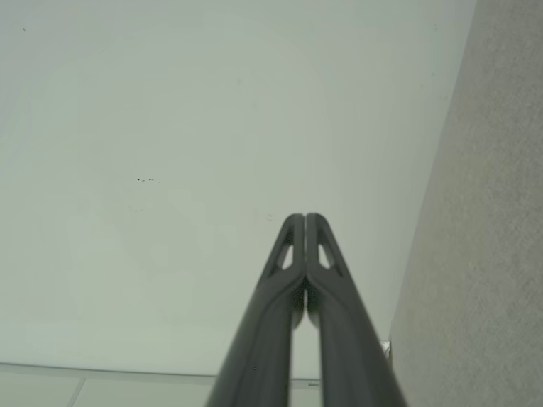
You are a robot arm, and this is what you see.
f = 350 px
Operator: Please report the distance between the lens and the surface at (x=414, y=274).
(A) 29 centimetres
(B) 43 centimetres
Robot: (B) 43 centimetres
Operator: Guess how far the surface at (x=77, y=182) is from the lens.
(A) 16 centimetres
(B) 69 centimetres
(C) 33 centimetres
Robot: (B) 69 centimetres
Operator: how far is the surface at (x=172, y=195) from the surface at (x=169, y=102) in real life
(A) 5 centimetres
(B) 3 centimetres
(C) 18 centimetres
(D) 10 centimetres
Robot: (C) 18 centimetres
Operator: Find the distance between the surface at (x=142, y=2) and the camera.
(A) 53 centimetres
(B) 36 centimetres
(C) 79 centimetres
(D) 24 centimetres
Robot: (A) 53 centimetres
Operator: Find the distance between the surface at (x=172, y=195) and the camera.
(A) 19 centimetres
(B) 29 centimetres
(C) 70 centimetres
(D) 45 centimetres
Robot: (C) 70 centimetres
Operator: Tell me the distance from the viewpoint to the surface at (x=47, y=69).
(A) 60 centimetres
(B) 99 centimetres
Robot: (A) 60 centimetres
